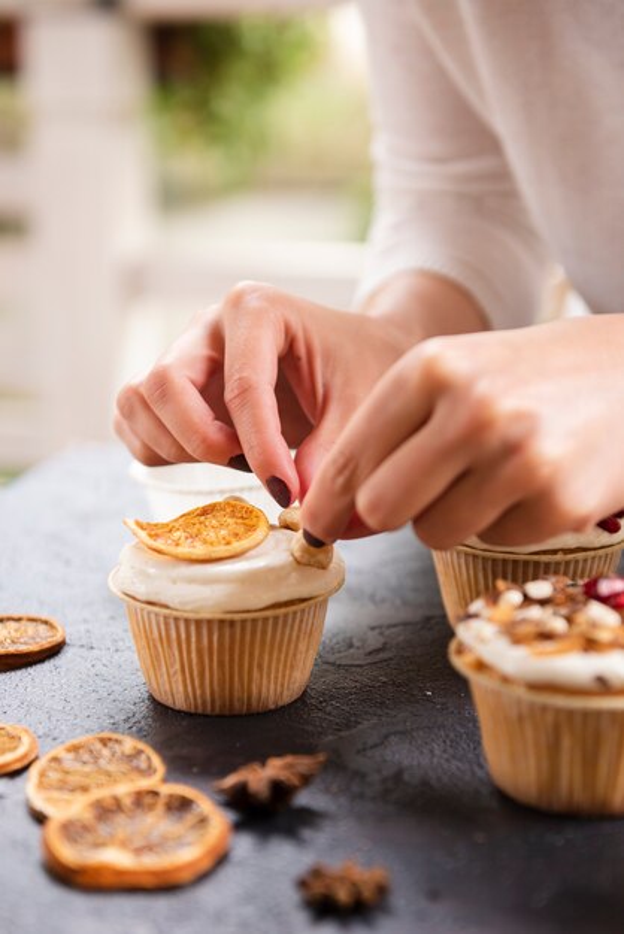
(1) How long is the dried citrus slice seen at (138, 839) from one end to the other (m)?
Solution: about 0.049 metres
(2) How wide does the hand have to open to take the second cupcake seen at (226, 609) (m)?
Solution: about 0.067 metres
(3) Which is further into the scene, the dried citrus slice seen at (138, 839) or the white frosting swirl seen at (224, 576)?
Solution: the white frosting swirl
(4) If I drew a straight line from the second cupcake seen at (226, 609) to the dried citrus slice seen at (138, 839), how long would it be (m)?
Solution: about 0.095 metres
